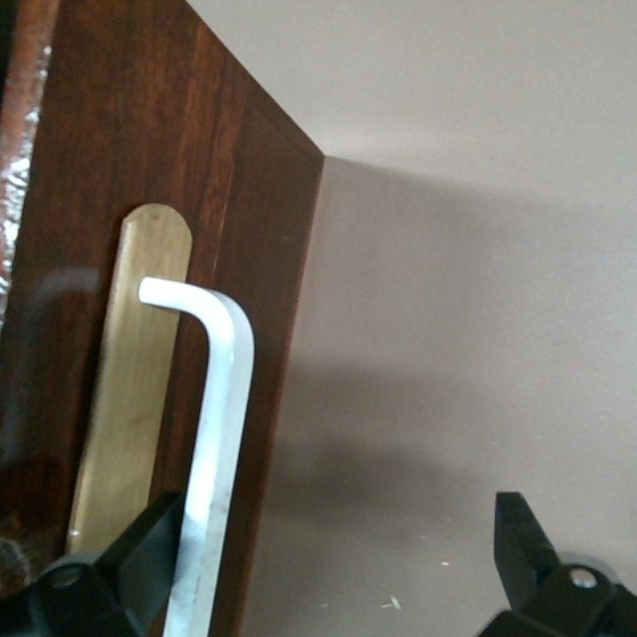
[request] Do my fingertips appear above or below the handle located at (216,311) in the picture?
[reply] below
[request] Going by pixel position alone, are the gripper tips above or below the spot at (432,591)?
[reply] above
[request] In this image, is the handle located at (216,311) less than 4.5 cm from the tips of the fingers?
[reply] no
